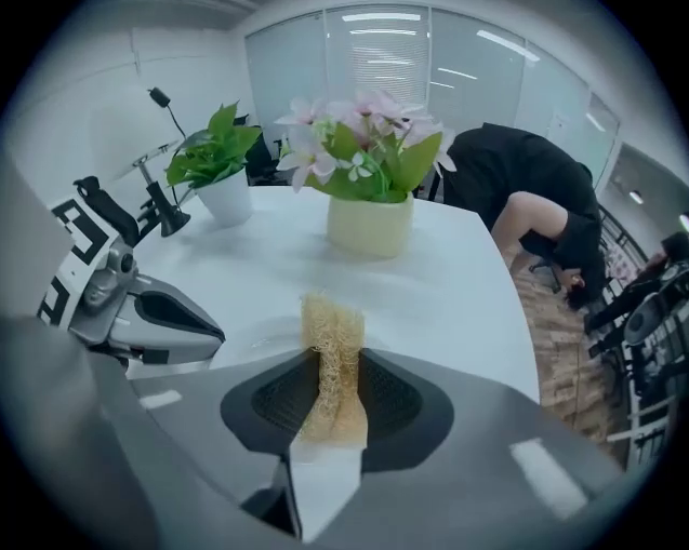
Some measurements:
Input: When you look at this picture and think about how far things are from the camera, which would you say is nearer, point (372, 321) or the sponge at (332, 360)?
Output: The sponge at (332, 360), I think.
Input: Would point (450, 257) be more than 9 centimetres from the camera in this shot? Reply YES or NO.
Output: YES
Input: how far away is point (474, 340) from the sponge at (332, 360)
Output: I'd say 15.5 centimetres.
